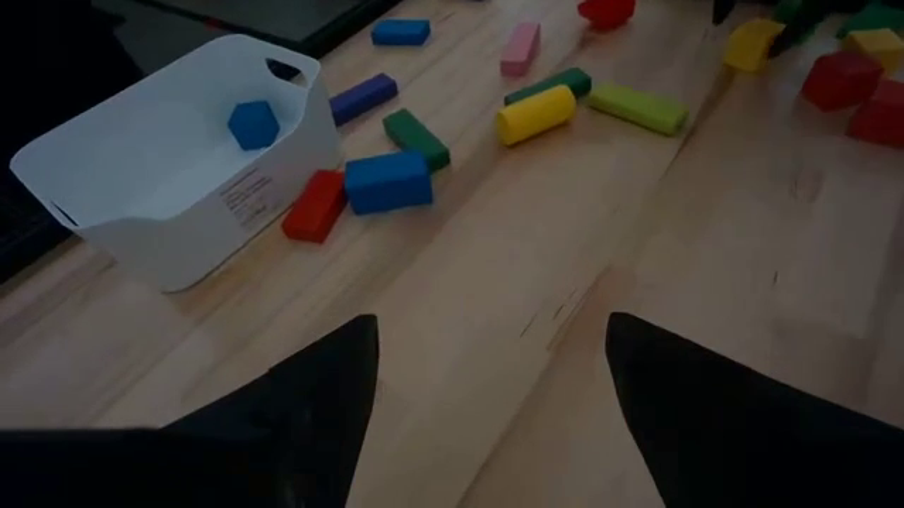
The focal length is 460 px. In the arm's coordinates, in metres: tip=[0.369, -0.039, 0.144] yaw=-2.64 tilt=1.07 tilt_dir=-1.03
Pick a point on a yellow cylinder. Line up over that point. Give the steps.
Yellow cylinder: pixel (541, 112)
Where the gripper would land: (501, 497)
Offset right in the image ≈ 0.050 m
Offset up in the image ≈ 0.269 m
Image right, in the arm's axes = (cos(yaw), sin(yaw)) = (cos(-2.64), sin(-2.64)) = (-0.877, -0.481)
Image up, in the arm's axes = (-sin(yaw), cos(yaw)) = (0.481, -0.877)
Move = offset right × image right + offset up × image up = 0.050 × (-0.877, -0.481) + 0.269 × (0.481, -0.877) = (0.086, -0.260) m
Target = tip + move = (0.369, -0.039) + (0.086, -0.260) = (0.455, -0.299) m
Length of the move = √(0.086² + (-0.260)²) = 0.274 m
Lined up before moving (within 0.02 m)? 0.274 ≥ 0.02, so no
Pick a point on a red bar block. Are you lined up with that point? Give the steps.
Red bar block: pixel (308, 220)
Where the gripper would land: (501, 497)
Offset right in the image ≈ -0.130 m
Offset up in the image ≈ 0.184 m
Image right, in the arm's axes = (cos(yaw), sin(yaw)) = (cos(-2.64), sin(-2.64)) = (-0.877, -0.481)
Image up, in the arm's axes = (-sin(yaw), cos(yaw)) = (0.481, -0.877)
Move = offset right × image right + offset up × image up = -0.130 × (-0.877, -0.481) + 0.184 × (0.481, -0.877) = (0.203, -0.099) m
Target = tip + move = (0.369, -0.039) + (0.203, -0.099) = (0.572, -0.138) m
Length of the move = √(0.203² + (-0.099)²) = 0.226 m
Lined up (within 0.02 m)? 0.226 ≥ 0.02, so no
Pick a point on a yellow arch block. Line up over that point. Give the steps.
Yellow arch block: pixel (752, 37)
Where the gripper would land: (501, 497)
Offset right in the image ≈ 0.233 m
Offset up in the image ≈ 0.334 m
Image right, in the arm's axes = (cos(yaw), sin(yaw)) = (cos(-2.64), sin(-2.64)) = (-0.877, -0.481)
Image up, in the arm's axes = (-sin(yaw), cos(yaw)) = (0.481, -0.877)
Move = offset right × image right + offset up × image up = 0.233 × (-0.877, -0.481) + 0.334 × (0.481, -0.877) = (-0.044, -0.405) m
Target = tip + move = (0.369, -0.039) + (-0.044, -0.405) = (0.325, -0.444) m
Length of the move = √((-0.044)² + (-0.405)²) = 0.407 m
Lined up before moving (within 0.02 m)? 0.407 ≥ 0.02, so no
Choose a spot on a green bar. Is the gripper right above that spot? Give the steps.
Green bar: pixel (410, 134)
Where the gripper would land: (501, 497)
Offset right in the image ≈ -0.058 m
Offset up in the image ≈ 0.270 m
Image right, in the arm's axes = (cos(yaw), sin(yaw)) = (cos(-2.64), sin(-2.64)) = (-0.877, -0.481)
Image up, in the arm's axes = (-sin(yaw), cos(yaw)) = (0.481, -0.877)
Move = offset right × image right + offset up × image up = -0.058 × (-0.877, -0.481) + 0.270 × (0.481, -0.877) = (0.181, -0.209) m
Target = tip + move = (0.369, -0.039) + (0.181, -0.209) = (0.550, -0.248) m
Length of the move = √(0.181² + (-0.209)²) = 0.276 m
Lined up (within 0.02 m)? 0.276 ≥ 0.02, so no
